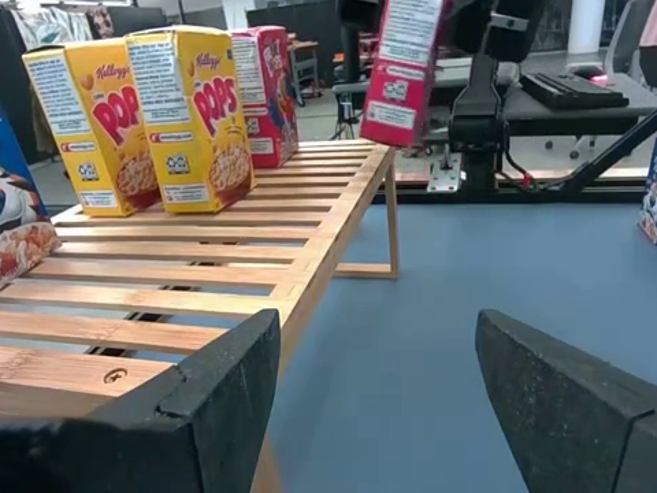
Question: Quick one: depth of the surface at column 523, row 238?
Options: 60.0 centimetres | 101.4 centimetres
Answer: 60.0 centimetres

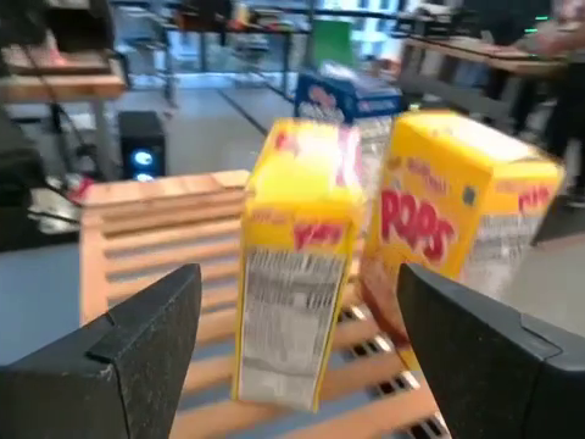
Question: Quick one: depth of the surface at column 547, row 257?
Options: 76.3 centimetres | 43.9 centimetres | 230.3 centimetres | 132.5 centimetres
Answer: 230.3 centimetres

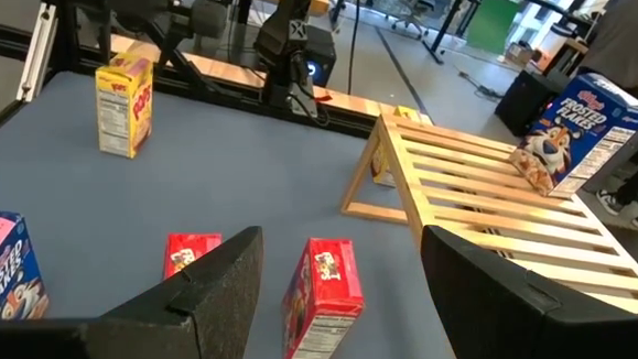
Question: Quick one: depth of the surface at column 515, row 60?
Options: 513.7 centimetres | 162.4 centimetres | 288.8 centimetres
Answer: 513.7 centimetres

